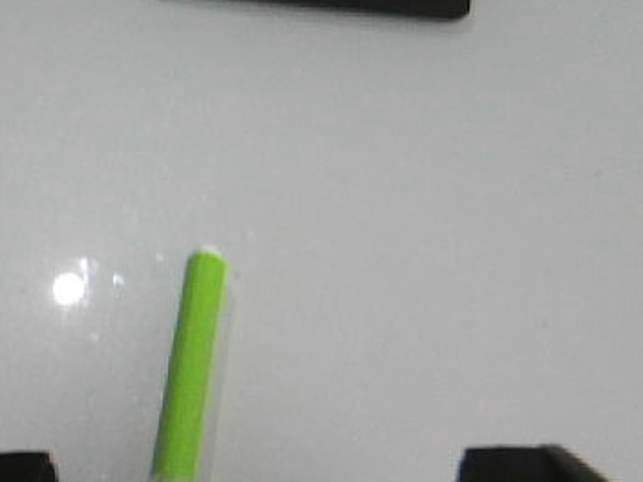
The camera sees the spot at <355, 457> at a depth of 32.7 cm.
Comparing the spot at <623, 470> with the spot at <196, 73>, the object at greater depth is the spot at <196, 73>.
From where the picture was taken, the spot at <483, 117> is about 42.2 cm away.
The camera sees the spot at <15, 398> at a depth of 33.0 cm.
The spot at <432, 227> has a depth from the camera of 38.6 cm.
